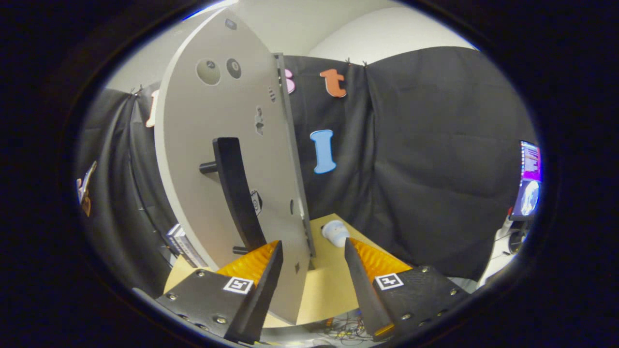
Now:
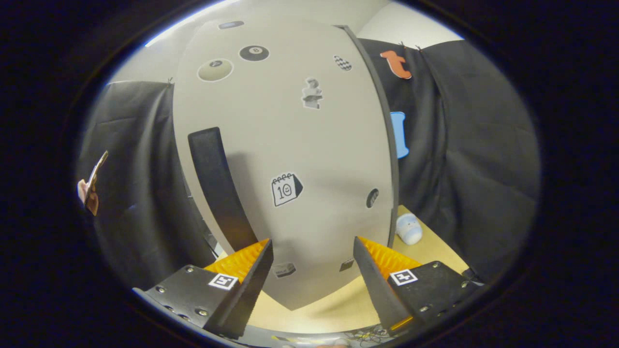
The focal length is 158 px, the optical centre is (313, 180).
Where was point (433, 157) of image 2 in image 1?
[361, 169]
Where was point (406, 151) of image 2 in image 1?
[333, 165]
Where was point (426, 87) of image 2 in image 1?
[359, 103]
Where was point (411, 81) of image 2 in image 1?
[345, 99]
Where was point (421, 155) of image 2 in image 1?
[350, 168]
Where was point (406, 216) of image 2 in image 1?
[333, 223]
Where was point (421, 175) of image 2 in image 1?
[349, 186]
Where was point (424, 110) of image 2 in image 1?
[353, 126]
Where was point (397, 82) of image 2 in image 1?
[330, 101]
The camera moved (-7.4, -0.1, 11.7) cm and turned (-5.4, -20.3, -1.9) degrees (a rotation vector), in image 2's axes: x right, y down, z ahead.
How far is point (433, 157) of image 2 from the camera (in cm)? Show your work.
Same point in image 1: (361, 169)
Lens distortion: too large to triangulate
Depth ≈ 92.7 cm
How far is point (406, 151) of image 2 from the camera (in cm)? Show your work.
Same point in image 1: (333, 165)
Lens distortion: too large to triangulate
Depth ≈ 89.7 cm
